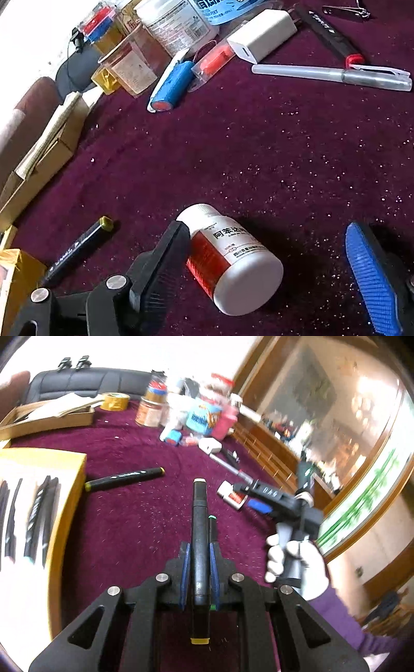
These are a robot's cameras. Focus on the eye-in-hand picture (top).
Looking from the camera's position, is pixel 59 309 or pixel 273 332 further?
pixel 273 332

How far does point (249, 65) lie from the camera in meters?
0.256

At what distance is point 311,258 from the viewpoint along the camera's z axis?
11.9 cm

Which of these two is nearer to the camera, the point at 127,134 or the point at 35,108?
the point at 127,134

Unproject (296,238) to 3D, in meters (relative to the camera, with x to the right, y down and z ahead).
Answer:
(0.043, 0.035, 0.130)

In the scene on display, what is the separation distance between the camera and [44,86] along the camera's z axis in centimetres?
165.3

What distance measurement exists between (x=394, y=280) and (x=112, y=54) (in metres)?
0.381

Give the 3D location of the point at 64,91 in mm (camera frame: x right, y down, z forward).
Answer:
(-907, -450, 1549)

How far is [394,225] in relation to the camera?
101 millimetres

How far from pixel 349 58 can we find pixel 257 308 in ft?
0.527

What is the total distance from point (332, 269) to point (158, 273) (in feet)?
0.244

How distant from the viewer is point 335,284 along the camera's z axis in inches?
4.13

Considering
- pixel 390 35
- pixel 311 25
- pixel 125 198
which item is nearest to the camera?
pixel 390 35

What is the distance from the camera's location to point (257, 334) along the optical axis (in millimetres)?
114

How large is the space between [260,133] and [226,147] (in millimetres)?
28

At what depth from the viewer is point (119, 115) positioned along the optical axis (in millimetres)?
402

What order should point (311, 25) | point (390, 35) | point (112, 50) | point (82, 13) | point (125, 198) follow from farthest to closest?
point (82, 13)
point (112, 50)
point (125, 198)
point (311, 25)
point (390, 35)

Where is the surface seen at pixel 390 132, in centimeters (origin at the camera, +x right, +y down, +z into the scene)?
(9.7, -1.9, 12.6)

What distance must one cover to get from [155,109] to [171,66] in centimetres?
6.5

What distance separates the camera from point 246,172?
17.8 centimetres

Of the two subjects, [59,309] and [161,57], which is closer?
[59,309]

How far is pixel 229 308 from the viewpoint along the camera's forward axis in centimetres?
10.7
